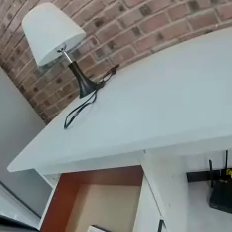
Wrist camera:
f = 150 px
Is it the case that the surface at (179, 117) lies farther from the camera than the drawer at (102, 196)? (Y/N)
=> N
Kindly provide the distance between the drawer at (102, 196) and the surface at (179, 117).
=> 0.359 m
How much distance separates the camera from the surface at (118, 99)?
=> 0.342 m
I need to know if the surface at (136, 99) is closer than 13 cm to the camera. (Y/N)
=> N
